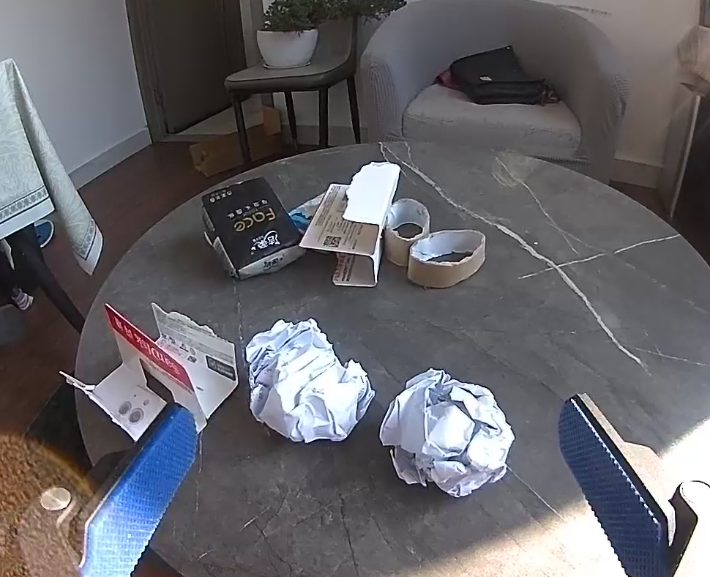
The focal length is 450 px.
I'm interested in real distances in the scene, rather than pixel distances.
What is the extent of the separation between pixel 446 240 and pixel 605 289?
11.9 centimetres

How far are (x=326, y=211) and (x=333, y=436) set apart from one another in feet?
0.555

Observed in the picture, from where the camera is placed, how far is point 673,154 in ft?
4.162

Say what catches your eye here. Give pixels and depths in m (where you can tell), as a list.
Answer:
- white carton (355, 231)
- red-and-white SanDisk card package (157, 362): 0.211 m
- round grey marble table (596, 362): 0.226 m
- black foil bag (247, 231): 0.305 m

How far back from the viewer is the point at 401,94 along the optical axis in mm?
1114

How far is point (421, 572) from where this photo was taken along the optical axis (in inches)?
5.93

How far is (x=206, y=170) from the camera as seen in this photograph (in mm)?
1810

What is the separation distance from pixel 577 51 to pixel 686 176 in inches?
23.72

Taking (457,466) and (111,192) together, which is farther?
(111,192)

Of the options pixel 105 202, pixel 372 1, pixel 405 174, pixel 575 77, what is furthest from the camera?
pixel 105 202

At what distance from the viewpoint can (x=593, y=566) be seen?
0.139 meters

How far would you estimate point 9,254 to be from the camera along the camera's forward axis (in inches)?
40.85

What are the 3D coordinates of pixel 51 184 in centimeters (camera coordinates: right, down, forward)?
(-53.9, -17.5, 64.7)

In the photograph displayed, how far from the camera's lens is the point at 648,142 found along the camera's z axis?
141.0 cm

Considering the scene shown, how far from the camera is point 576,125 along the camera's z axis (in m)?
1.021

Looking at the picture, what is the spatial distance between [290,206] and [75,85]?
2.109 m

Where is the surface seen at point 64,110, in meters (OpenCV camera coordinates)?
(-1.440, -0.846, 1.739)

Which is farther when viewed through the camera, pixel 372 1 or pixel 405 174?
pixel 372 1
